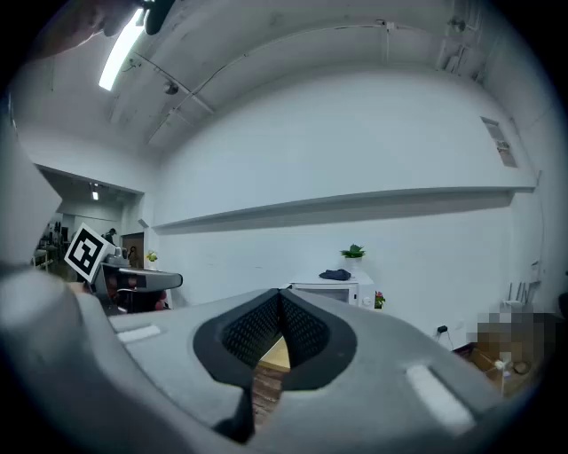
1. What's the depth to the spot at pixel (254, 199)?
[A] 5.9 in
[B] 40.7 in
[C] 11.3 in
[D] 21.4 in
[B]
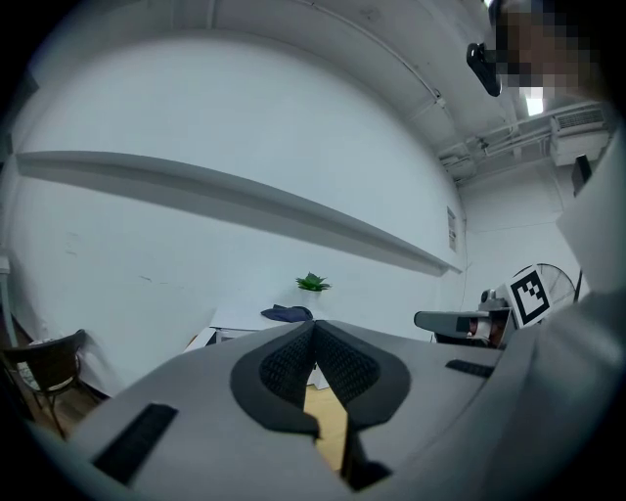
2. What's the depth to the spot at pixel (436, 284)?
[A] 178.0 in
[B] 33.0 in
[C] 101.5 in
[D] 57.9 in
[D]
